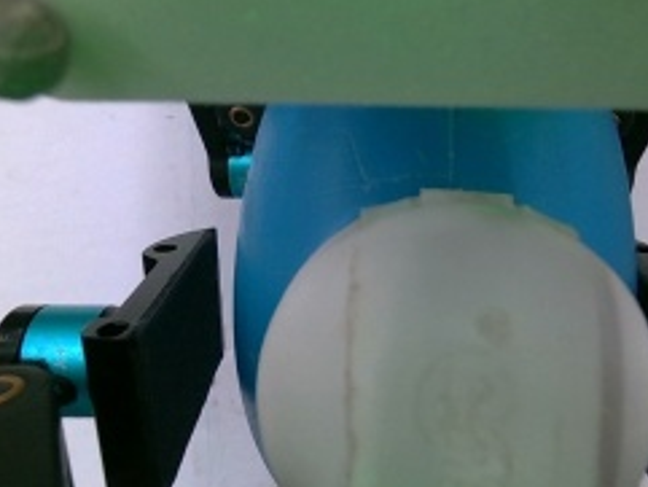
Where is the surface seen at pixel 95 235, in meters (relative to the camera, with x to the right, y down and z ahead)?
(-0.135, -0.005, 0.350)

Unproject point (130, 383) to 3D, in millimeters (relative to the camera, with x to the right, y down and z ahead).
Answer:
(-32, 23, 96)

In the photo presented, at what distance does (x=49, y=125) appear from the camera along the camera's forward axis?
0.35 meters

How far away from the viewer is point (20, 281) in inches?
14.08

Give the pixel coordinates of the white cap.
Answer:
(455, 380)

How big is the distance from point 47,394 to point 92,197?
0.28m

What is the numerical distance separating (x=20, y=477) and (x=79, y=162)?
1.015 feet

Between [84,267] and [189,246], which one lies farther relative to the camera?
[84,267]

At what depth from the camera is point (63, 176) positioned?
0.35 metres

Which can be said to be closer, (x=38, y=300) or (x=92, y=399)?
(x=92, y=399)

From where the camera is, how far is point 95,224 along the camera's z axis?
0.35 m

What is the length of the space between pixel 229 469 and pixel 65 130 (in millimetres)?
222

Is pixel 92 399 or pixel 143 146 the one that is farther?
pixel 143 146

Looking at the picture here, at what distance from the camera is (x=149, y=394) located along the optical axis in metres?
0.10

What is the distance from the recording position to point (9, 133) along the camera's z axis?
0.36 meters

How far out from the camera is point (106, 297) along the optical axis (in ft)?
1.15

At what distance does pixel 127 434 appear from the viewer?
99 mm

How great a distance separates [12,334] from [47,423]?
0.03 meters
